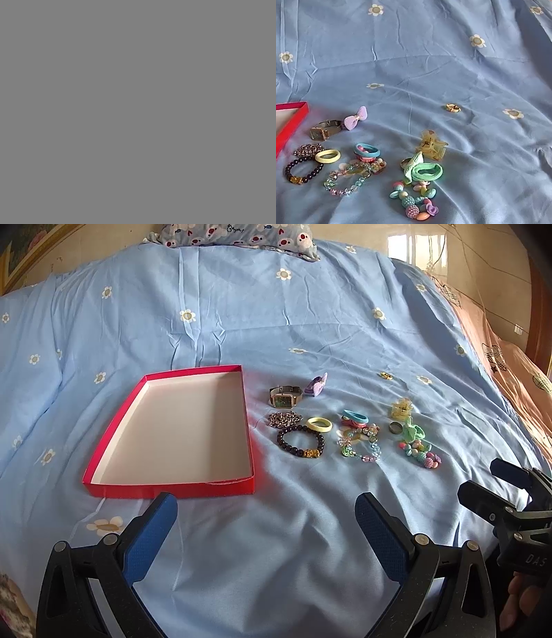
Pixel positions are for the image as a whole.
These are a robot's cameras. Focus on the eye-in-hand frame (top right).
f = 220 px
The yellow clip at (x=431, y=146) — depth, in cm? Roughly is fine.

Approximately 27 cm.

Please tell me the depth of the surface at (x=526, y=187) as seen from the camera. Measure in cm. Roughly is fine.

Roughly 21 cm.

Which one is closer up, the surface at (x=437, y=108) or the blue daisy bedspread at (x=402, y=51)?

Going with the surface at (x=437, y=108).

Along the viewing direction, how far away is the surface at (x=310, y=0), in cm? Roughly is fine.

Maybe 62 cm.

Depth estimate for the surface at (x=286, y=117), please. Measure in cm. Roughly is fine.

The surface at (x=286, y=117) sits about 43 cm away.

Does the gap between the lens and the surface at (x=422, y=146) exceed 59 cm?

nope

